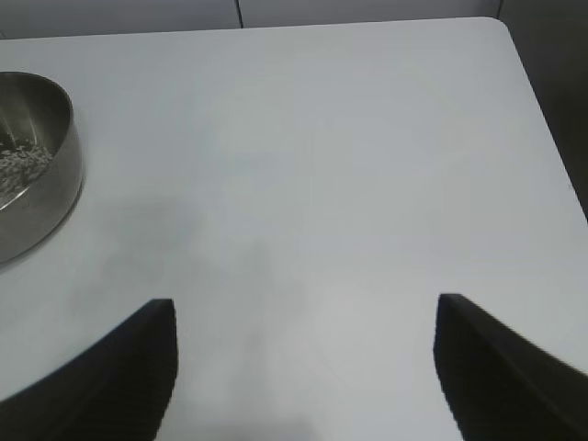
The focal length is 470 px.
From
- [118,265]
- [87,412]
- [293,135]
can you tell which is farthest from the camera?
[293,135]

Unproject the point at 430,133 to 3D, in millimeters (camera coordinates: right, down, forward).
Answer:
(132, -76, 470)

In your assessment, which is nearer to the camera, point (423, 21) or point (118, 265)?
point (118, 265)

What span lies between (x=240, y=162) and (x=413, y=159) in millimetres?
167

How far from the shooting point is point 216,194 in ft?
1.437

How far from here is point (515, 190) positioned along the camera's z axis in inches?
16.54

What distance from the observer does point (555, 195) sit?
416 mm

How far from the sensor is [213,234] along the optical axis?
410mm

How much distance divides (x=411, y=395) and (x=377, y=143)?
0.240 m

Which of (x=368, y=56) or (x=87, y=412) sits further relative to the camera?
(x=368, y=56)

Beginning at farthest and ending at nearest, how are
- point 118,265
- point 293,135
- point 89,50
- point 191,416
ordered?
1. point 89,50
2. point 293,135
3. point 118,265
4. point 191,416

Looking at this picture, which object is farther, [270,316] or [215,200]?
[215,200]

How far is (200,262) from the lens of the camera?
1.292 feet

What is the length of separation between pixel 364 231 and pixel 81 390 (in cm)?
33.8

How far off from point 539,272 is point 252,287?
0.225 m

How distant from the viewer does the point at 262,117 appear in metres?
0.501

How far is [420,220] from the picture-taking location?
1.331ft

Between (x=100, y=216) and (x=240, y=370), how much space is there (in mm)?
198

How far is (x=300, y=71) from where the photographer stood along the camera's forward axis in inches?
21.49

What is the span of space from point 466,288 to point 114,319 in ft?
0.895

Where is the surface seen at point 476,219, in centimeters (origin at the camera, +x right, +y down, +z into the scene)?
(15.3, 0.7, 40.4)

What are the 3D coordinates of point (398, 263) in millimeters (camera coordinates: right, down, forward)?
(82, 43, 382)

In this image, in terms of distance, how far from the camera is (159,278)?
15.22 inches
